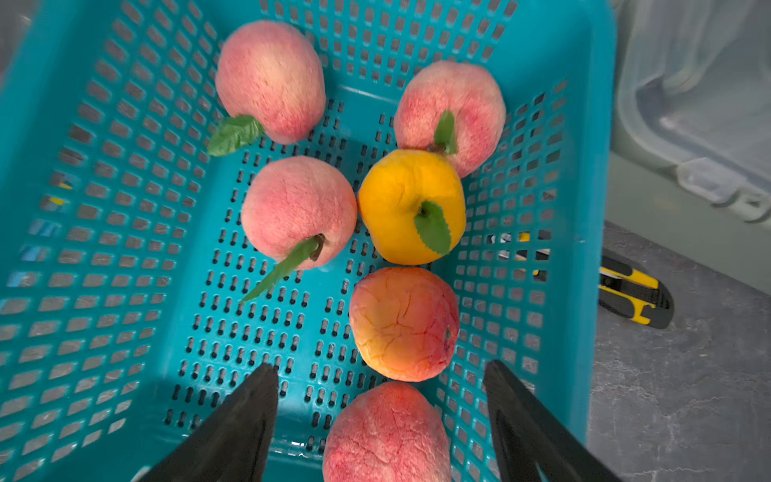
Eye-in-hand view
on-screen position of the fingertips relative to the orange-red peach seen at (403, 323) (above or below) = below
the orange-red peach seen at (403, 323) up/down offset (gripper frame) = 2 cm down
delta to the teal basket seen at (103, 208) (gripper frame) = 15 cm left; 4 cm up; 7 cm forward
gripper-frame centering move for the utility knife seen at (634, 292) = 21 cm right; 6 cm down
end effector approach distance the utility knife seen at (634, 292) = 12 cm
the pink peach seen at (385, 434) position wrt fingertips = 0 cm right; 7 cm down; 2 cm forward
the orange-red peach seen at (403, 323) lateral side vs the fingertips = right
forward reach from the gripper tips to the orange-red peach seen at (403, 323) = 5 cm
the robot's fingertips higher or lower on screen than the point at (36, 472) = higher
